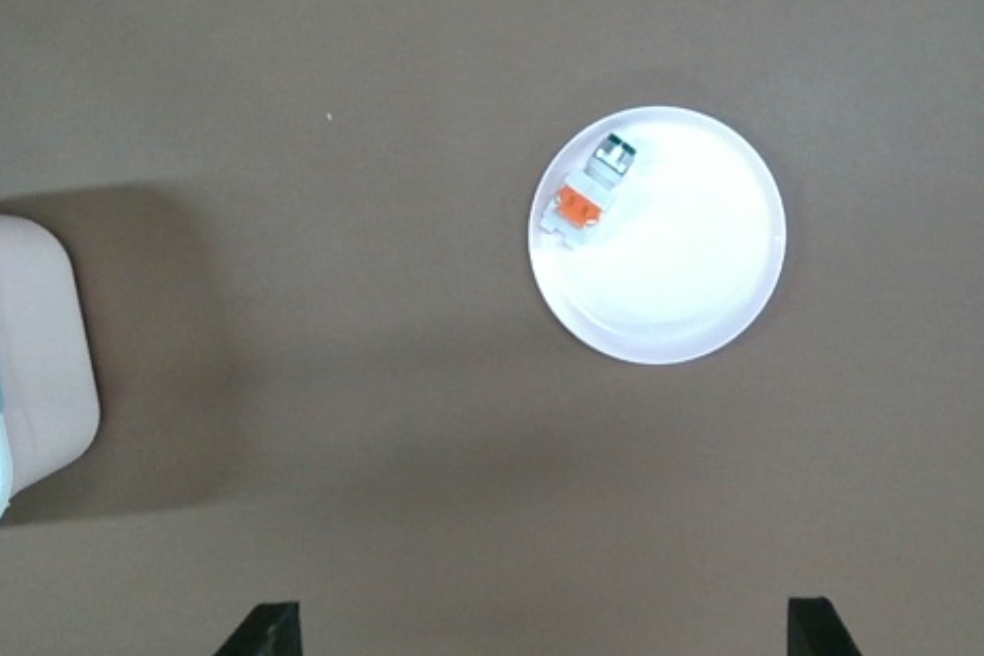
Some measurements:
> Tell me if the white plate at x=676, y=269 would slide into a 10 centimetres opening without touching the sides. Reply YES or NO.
NO
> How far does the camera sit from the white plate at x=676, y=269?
Approximately 60.6 centimetres
